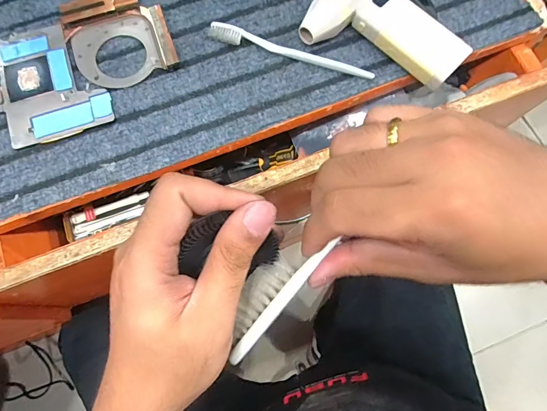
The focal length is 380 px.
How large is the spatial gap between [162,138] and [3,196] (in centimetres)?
15.0

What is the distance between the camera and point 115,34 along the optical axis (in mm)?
366

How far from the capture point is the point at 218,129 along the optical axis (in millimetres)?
346

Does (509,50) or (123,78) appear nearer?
(123,78)

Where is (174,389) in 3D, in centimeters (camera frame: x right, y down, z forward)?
(-4.7, 8.6, 17.0)

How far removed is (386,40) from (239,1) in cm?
15.3

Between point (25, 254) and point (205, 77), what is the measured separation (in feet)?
0.831

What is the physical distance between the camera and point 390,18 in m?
0.364

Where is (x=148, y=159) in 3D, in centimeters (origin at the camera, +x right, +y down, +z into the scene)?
(-11.4, -4.2, 33.3)

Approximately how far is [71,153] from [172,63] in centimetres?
12.7

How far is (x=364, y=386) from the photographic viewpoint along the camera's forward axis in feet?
1.262

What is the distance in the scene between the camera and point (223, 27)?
1.200 ft

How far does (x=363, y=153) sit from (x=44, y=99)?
310 mm

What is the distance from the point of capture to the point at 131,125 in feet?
1.113

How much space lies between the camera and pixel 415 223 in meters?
0.158

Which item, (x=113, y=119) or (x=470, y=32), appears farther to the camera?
(x=470, y=32)

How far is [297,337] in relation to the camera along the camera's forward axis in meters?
1.000

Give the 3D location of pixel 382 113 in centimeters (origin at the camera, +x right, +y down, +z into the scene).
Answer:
(5.6, -4.8, 20.3)

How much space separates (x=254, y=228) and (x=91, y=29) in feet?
1.039

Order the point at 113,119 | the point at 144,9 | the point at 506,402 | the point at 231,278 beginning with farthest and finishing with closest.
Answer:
the point at 506,402, the point at 144,9, the point at 113,119, the point at 231,278

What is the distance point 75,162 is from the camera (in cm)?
32.7

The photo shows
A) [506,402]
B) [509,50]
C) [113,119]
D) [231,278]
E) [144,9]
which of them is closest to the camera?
[231,278]

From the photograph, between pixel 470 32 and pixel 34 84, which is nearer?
pixel 34 84
